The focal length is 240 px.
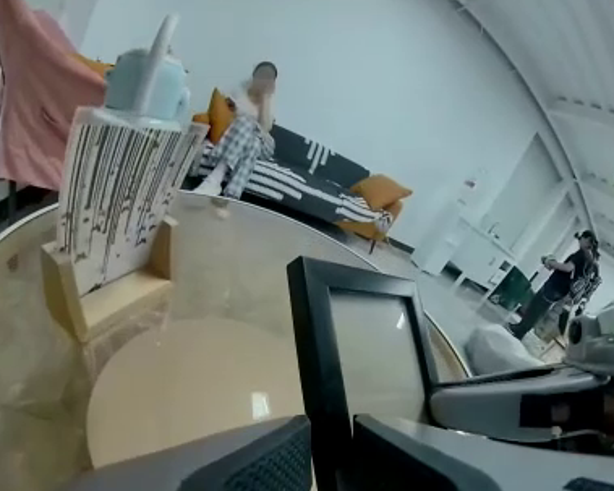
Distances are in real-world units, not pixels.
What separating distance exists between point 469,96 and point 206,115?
268.0 centimetres

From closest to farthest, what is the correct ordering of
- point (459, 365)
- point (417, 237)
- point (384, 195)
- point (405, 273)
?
point (459, 365)
point (384, 195)
point (405, 273)
point (417, 237)

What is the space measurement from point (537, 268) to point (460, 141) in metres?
3.38

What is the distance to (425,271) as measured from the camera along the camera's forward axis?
104.09 inches

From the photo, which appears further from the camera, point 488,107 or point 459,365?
point 488,107

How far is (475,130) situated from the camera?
98.66 inches

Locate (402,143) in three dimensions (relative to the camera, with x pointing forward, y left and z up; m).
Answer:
(2.470, -0.981, 1.117)

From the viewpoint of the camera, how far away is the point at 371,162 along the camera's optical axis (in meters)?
2.51

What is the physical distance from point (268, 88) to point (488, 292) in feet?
12.38

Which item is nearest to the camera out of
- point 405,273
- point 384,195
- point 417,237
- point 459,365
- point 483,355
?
point 459,365

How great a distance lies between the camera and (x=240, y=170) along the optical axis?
151.0 cm

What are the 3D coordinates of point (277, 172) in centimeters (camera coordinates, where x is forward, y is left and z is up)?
(172.5, 20.4, 50.9)

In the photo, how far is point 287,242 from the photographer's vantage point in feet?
1.69

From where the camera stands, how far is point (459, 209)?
240.0 cm

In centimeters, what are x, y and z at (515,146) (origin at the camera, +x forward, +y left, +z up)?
(267.7, -278.5, 151.7)

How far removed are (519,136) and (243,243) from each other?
3.98 meters

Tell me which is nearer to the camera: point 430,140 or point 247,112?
point 247,112

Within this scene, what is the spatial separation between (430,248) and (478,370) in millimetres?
1650

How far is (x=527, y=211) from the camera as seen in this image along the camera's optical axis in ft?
10.63

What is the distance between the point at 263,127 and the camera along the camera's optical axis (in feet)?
6.11

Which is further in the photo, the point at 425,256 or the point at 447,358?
the point at 425,256

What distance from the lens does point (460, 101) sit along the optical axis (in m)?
2.33

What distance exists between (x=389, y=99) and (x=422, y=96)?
379 millimetres
